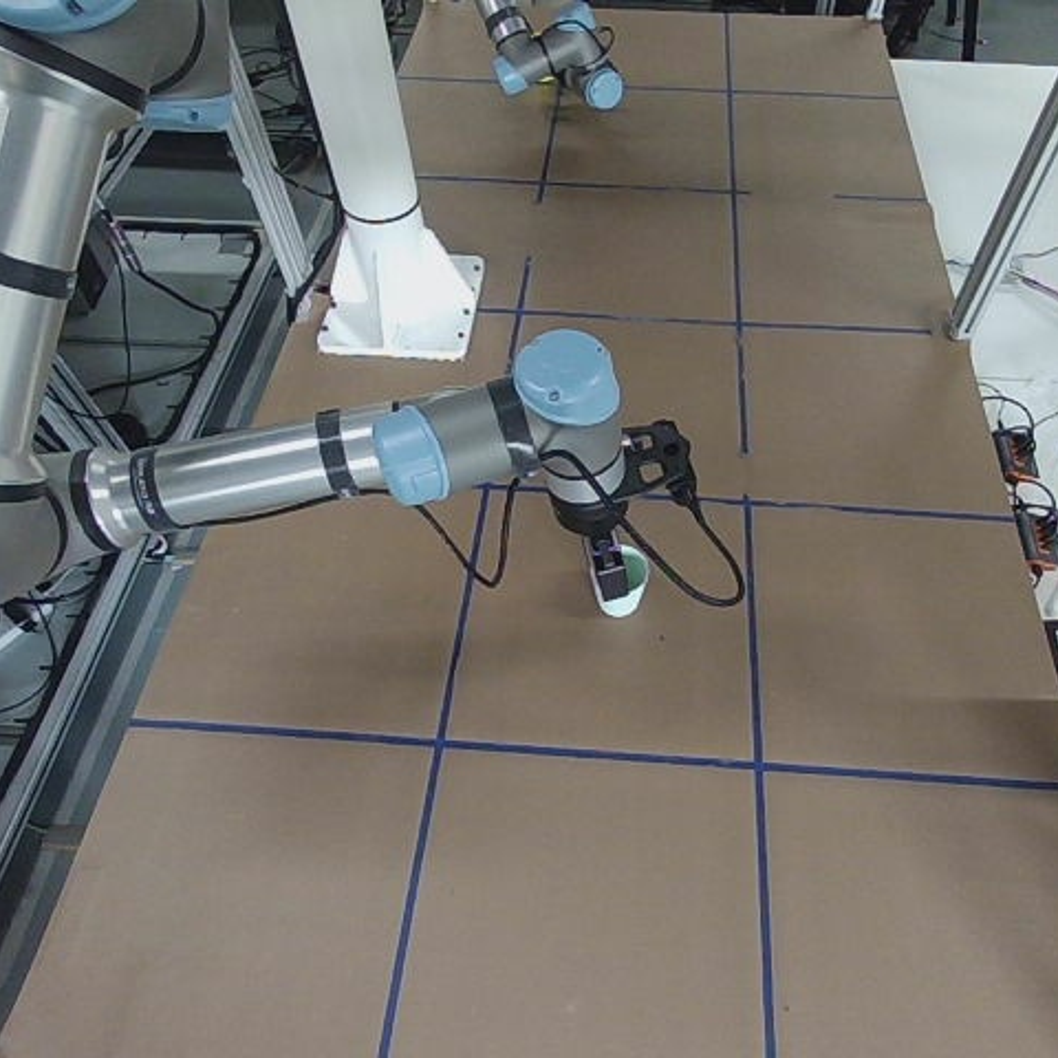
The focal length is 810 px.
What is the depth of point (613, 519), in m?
0.76
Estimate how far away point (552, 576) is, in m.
1.16
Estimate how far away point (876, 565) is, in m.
1.17
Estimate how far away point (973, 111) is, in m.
2.08
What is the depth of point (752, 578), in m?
1.16
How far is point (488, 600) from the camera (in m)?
1.14
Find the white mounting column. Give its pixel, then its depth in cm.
(391, 287), 136.0 cm
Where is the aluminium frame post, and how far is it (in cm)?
(1048, 164), 114.9 cm
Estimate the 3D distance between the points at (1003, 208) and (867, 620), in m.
0.68
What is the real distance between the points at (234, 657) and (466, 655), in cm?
31.0
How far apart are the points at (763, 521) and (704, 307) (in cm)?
48.3
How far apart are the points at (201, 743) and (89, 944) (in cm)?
23.3
